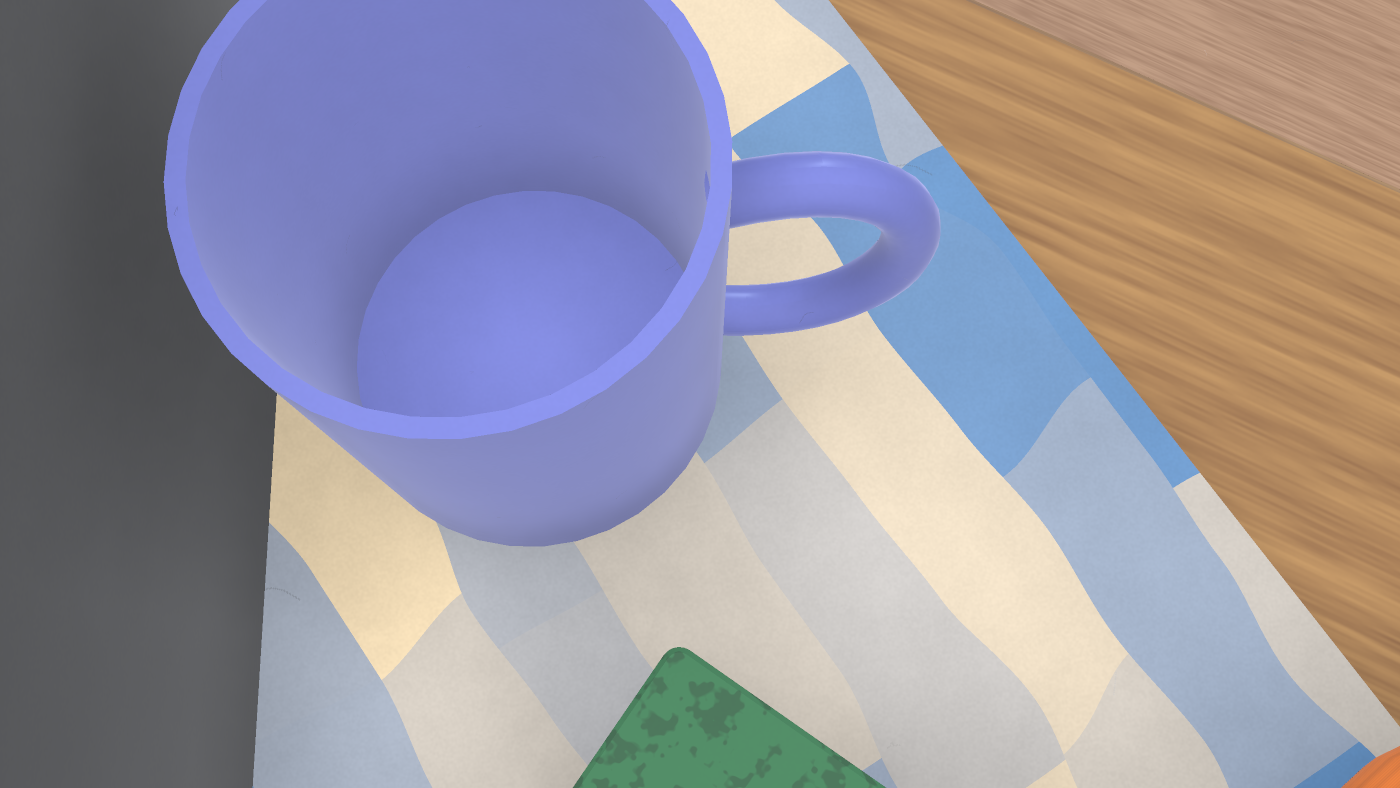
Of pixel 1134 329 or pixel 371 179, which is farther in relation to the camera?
pixel 1134 329

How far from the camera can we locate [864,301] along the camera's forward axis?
0.28 meters

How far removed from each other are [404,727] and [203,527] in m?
0.06

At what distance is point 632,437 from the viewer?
0.782 feet

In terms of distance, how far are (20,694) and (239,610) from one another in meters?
0.09

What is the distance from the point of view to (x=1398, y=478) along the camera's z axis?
31.1cm

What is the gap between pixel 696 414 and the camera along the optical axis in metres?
0.28

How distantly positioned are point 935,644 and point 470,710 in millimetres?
95

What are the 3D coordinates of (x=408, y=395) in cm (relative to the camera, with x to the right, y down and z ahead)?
(-6.0, 0.0, 30.9)

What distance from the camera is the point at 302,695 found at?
0.30 m

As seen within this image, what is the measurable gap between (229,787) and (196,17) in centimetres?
14.2

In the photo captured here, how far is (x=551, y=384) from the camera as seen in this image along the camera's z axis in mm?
309

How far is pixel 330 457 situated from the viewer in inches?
12.19

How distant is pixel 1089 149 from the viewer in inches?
12.90

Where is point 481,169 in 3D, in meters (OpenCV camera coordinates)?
(-0.045, -0.046, 0.304)

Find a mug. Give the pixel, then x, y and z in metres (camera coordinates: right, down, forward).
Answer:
(500, 242), at (-0.042, -0.032, 0.316)

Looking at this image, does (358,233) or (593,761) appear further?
(358,233)

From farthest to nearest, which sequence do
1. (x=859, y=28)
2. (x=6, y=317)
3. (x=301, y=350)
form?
1. (x=859, y=28)
2. (x=301, y=350)
3. (x=6, y=317)
